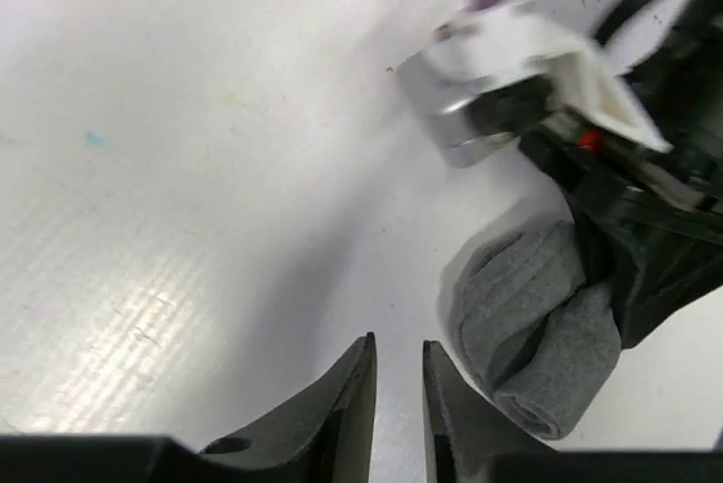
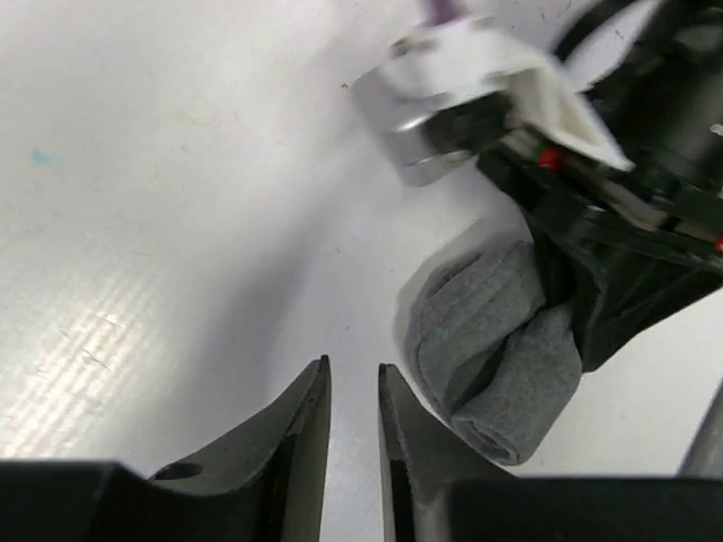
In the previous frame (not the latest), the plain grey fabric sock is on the right.
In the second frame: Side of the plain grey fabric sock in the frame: right.
